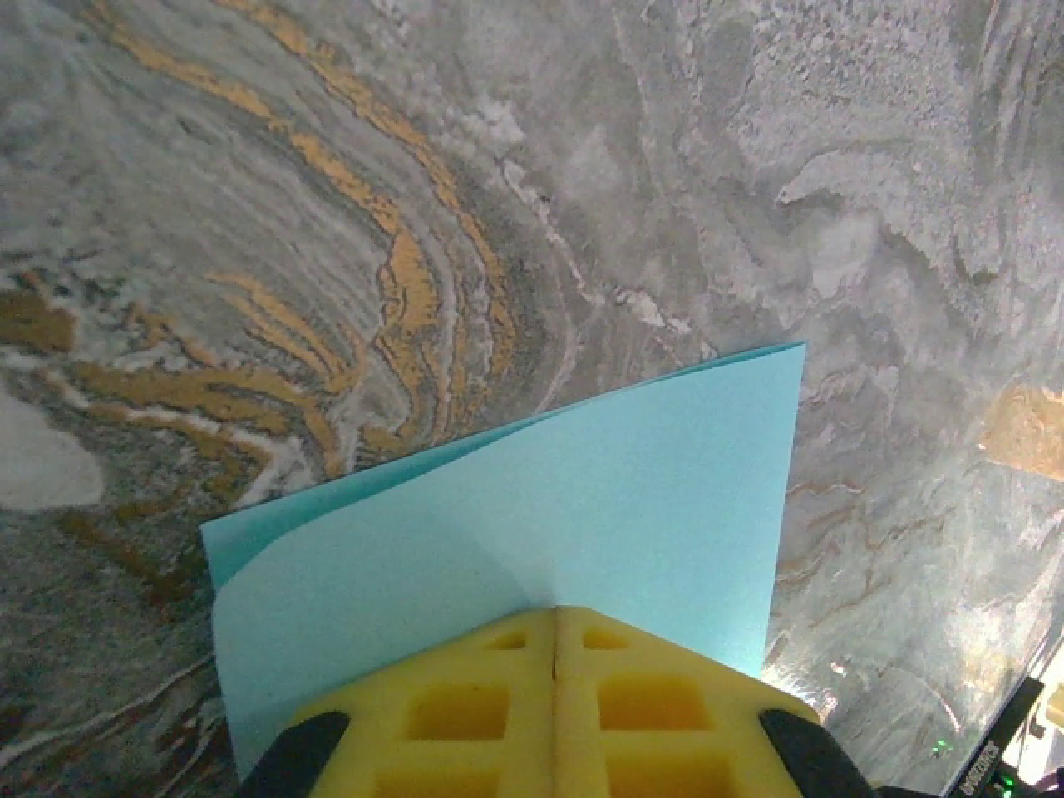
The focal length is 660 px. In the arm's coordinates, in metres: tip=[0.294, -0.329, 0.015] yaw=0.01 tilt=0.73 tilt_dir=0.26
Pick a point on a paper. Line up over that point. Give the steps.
Paper: pixel (629, 506)
Where the gripper would land: (545, 642)
Error right in the image ≈ 0.015 m
Error up in the image ≈ 0.017 m
Image right, in the arm's axes = (cos(yaw), sin(yaw)) = (cos(0.01), sin(0.01)) = (1.000, 0.010)
Image up, in the arm's axes = (-sin(yaw), cos(yaw)) = (-0.010, 1.000)
Move = error right * image right + error up * image up = 0.015 * (1.000, 0.010) + 0.017 * (-0.010, 1.000) = (0.015, 0.017) m
New position = tip + move = (0.294, -0.329) + (0.015, 0.017) = (0.309, -0.312) m
Length of the move = sqrt(0.015^2 + 0.017^2) = 0.023 m
Lined up to begin with (within 0.02 m)? 0.023 >= 0.02, so no
